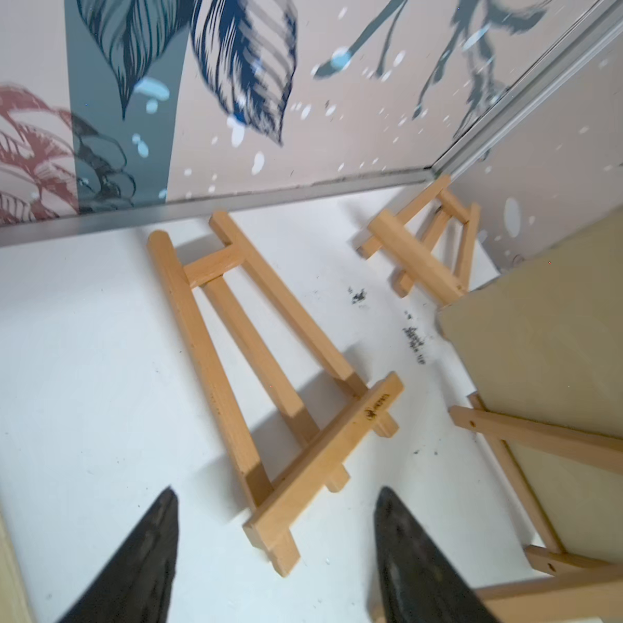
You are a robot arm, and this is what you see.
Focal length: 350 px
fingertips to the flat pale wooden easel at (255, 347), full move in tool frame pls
1.8 cm left, 9.2 cm down and 21.2 cm forward
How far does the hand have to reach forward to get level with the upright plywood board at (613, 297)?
13.5 cm
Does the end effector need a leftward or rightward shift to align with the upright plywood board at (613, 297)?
right
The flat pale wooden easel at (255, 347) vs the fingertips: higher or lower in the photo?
higher
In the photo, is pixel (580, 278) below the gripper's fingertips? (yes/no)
no
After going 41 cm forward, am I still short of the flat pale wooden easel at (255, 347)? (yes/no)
no
